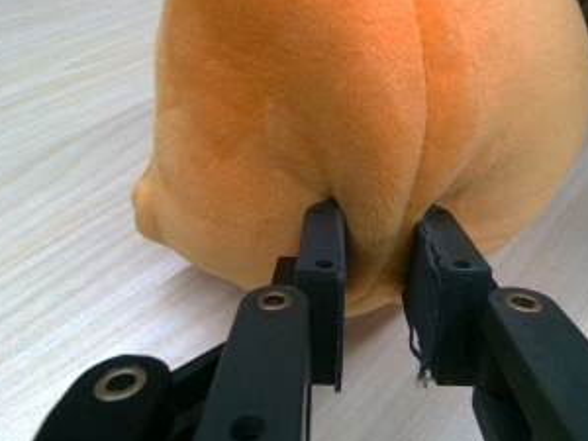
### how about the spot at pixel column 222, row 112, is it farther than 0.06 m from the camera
Yes

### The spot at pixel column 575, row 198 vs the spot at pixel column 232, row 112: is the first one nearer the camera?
No

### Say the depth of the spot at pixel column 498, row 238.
Approximately 0.116 m

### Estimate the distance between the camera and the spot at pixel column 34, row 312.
Approximately 0.155 m

